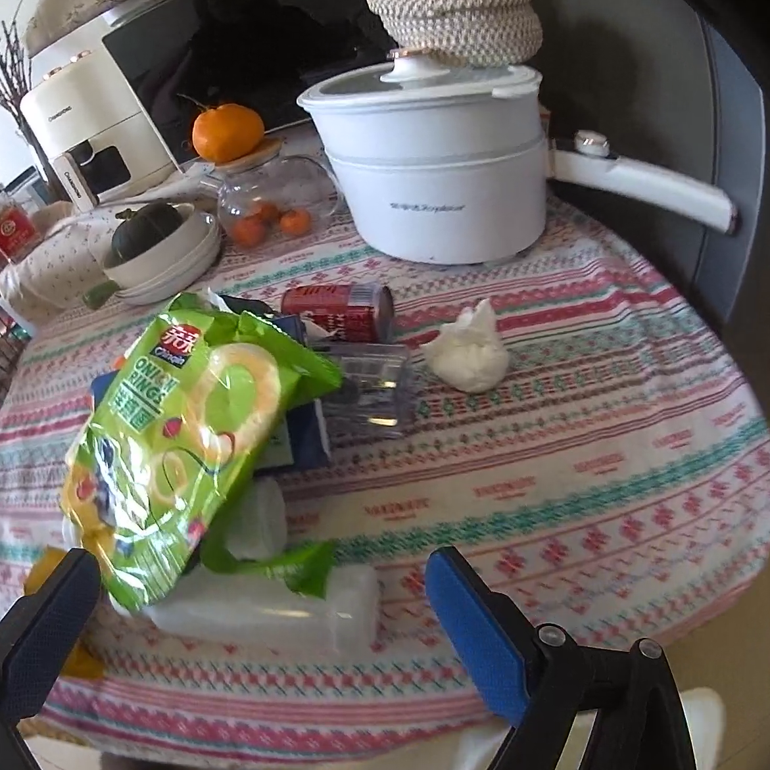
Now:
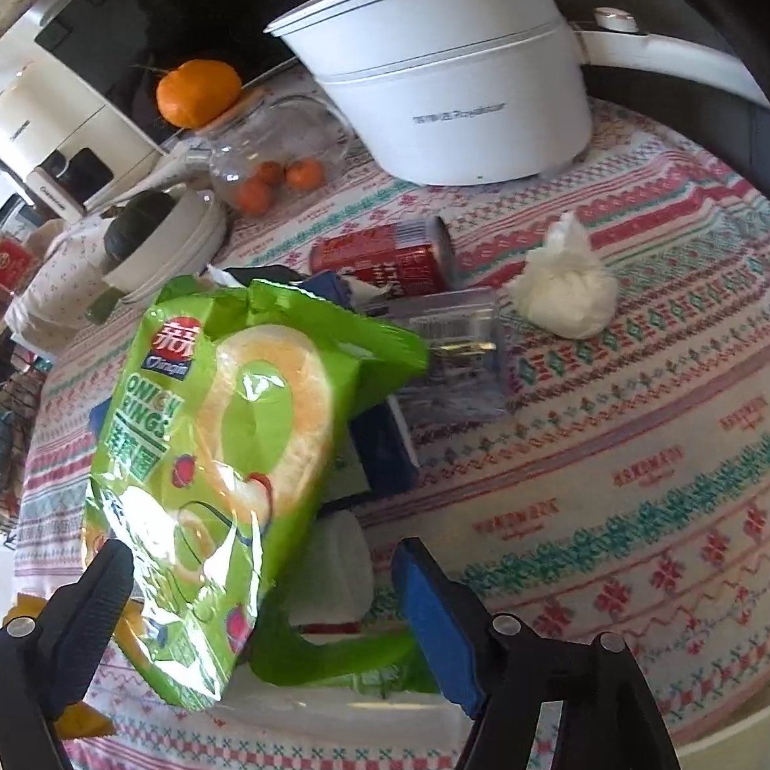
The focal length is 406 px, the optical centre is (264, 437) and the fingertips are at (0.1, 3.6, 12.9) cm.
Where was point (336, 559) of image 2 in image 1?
[263, 512]
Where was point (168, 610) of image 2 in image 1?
[139, 527]
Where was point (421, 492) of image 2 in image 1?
[330, 481]
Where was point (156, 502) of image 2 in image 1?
[148, 446]
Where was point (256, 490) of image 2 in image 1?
[224, 440]
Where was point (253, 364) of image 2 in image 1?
[234, 366]
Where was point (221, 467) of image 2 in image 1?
[201, 426]
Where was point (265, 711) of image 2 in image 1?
[194, 618]
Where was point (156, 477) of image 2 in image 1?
[150, 430]
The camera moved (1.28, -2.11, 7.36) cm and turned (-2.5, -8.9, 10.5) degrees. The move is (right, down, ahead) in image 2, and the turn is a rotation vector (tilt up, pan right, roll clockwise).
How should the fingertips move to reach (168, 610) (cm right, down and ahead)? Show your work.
Same point in image 1: (139, 527)
Lens distortion: too large to triangulate
Depth: about 15.2 cm
Right of the camera: about -3.9 cm
Down from the camera: about 7.1 cm
From the fingertips = (right, down, depth) - fingertips = (-3.9, 7.1, 15.2) - (0.1, 3.6, 12.9) = (-4.0, 3.5, 2.3) cm
Between the fingers? no
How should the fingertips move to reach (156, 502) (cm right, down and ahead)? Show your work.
Same point in image 1: (148, 446)
Lens distortion: small
Without the rotation = (148, 446) rotated by (2.5, 8.9, -10.5) degrees = (215, 443)
Disparity in x = 215 - 156 = 59 px
Pixels from centre = 215 - 264 = -49 px
Depth = (focal length * move right - pixels from centre * move ahead) / disparity = (406 * 1.28 - (-49) * 7.36) / 59 = (519.68 - (-360.64)) / 59 = 880.32 / 59 = 14.9 cm
Right of the camera: about -4.1 cm
Down from the camera: about 2.5 cm
From the fingertips = (right, down, depth) - fingertips = (-4.1, 2.5, 14.9) - (0.1, 3.6, 12.9) = (-4.2, -1.1, 2.0) cm
Between the fingers? no
